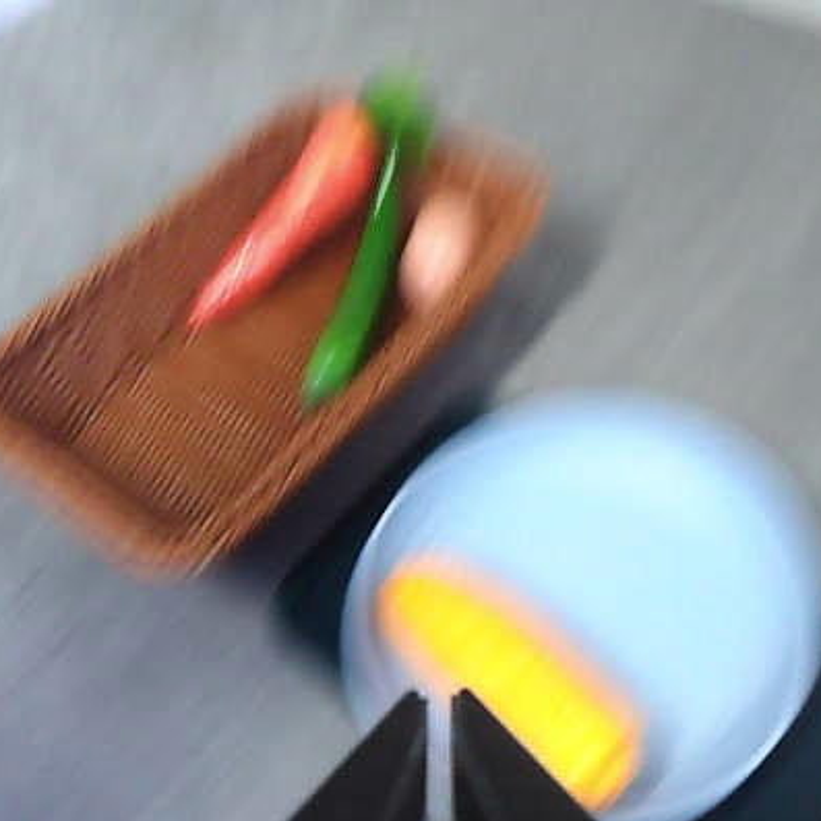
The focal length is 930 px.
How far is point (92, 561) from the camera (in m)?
0.481
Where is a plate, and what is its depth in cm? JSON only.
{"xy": [710, 538], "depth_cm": 43.4}
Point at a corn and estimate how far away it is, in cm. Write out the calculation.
Location: (511, 681)
Edges: (387, 578), (638, 768)
Size in the image = sqrt((638 - 387)**2 + (768 - 578)**2) = 315 px
Physical size ~ 13.2 cm
Depth = focal length * physical size / size in the image = 930 * 13.2 / 315 = 39.0 cm
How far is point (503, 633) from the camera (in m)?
0.375
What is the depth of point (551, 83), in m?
0.652
